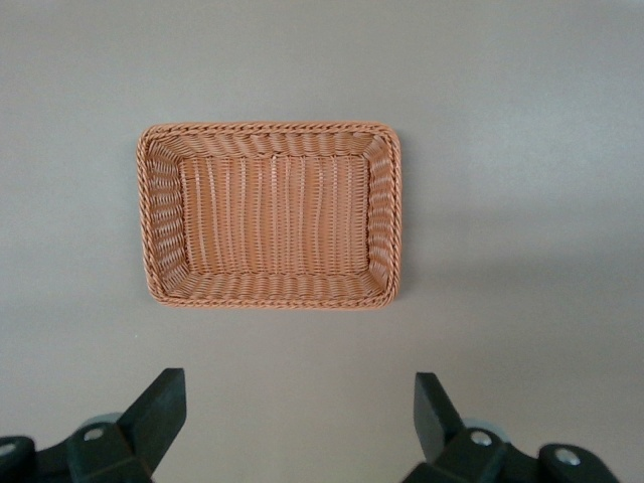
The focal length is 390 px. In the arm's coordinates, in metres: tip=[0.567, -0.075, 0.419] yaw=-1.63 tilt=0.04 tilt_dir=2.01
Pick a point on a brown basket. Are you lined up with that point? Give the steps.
Brown basket: at (271, 129)
Where the gripper would land: (328, 258)
Offset right in the picture ~ -0.068 m
Offset up in the picture ~ 0.176 m
Picture right, in the arm's axes = (cos(yaw), sin(yaw)) = (cos(-1.63), sin(-1.63)) = (-0.059, -0.998)
Picture up, in the arm's axes = (-sin(yaw), cos(yaw)) = (0.998, -0.059)
Move = offset right * picture right + offset up * picture up = -0.068 * (-0.059, -0.998) + 0.176 * (0.998, -0.059) = (0.180, 0.057) m
New position = tip + move = (0.567, -0.075) + (0.180, 0.057) = (0.747, -0.018) m
Distance to move = sqrt(0.180**2 + 0.057**2) = 0.189 m
Lined up (within 0.02 m)? 0.189 >= 0.02, so no
